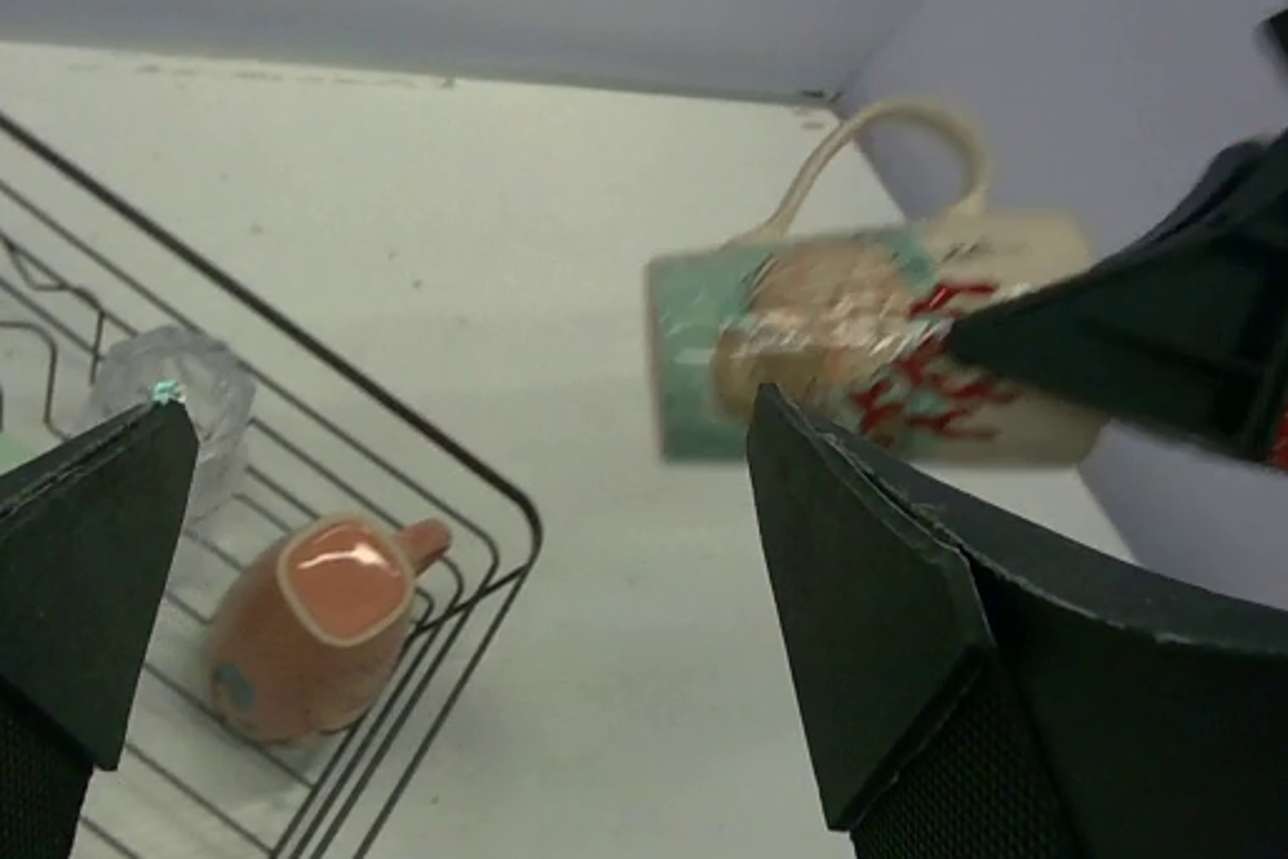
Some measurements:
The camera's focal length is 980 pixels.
Operator: Would the cup at (311,622) go between two walls 4cm apart? Yes or no?
Robot: no
Operator: Give the depth of the cup at (311,622) relative to the camera.
Robot: 35.5cm
